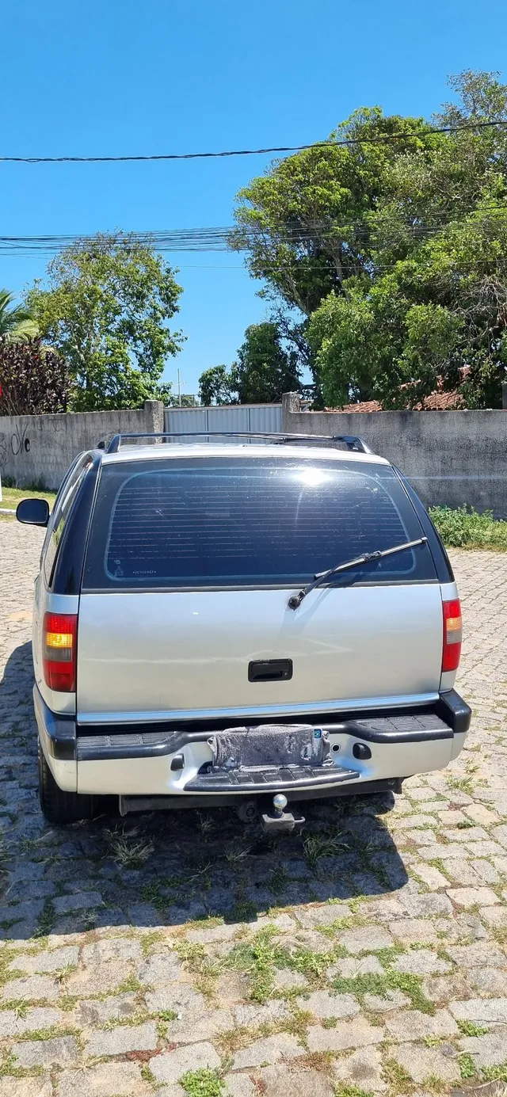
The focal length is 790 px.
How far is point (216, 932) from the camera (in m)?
2.807
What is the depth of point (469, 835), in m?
3.502
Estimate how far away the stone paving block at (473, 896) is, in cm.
303.9
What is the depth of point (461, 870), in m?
3.191
